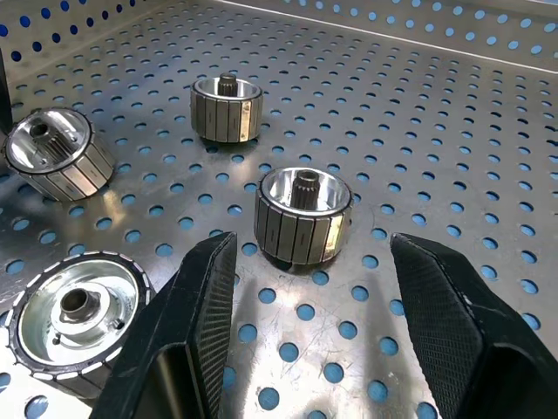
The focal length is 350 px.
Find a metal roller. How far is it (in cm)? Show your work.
Pixel: (302, 202)
Opposite edges: (293, 263), (309, 168)
Apparent size = √((309 - 293)² + (263 - 168)²) = 96 px
Physical size ≈ 3.5 cm
Depth = focal length × physical size / apparent size = 350 × 3.5 / 96 = 12.8 cm
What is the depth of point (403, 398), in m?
0.10
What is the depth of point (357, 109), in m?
0.21
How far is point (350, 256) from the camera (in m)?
0.14
